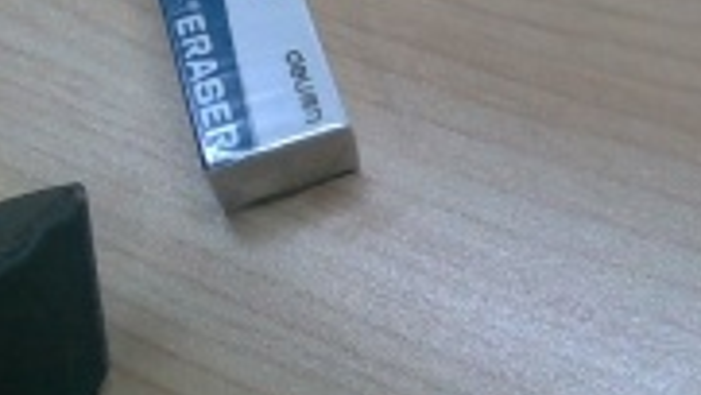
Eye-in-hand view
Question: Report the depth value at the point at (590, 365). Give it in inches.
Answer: 3.8 inches.

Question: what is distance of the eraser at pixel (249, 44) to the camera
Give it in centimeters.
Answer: 10.5 centimeters.

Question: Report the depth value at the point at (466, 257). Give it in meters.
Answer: 0.102 meters.

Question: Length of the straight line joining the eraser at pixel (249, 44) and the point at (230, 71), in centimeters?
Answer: 0.4 centimeters.

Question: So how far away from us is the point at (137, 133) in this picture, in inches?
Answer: 4.5 inches.

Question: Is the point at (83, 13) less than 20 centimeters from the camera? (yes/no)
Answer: Yes.

